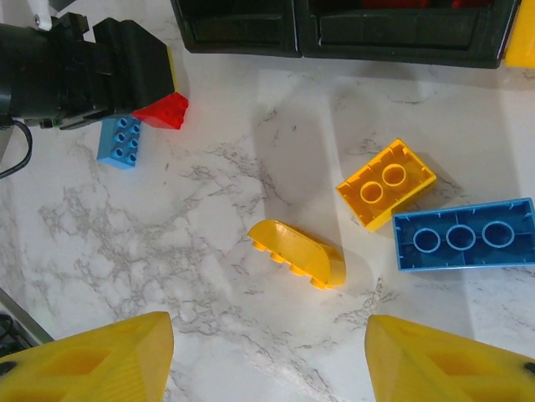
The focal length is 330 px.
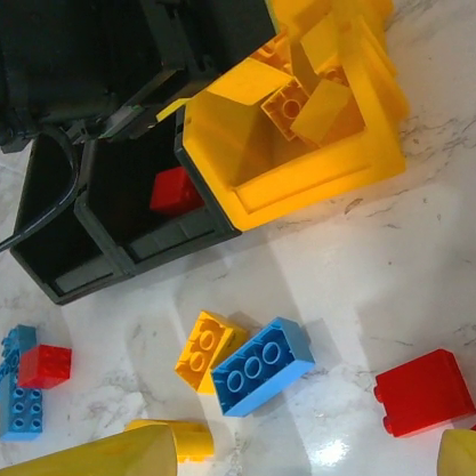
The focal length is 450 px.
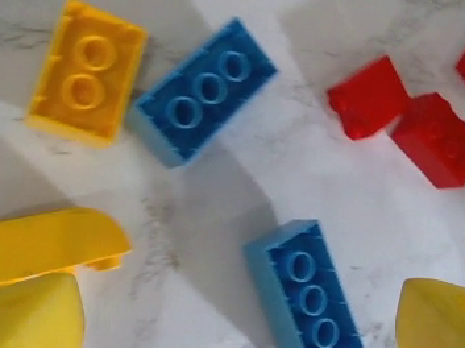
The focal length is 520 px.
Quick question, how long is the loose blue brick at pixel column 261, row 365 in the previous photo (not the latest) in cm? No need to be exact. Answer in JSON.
{"value_cm": 7}
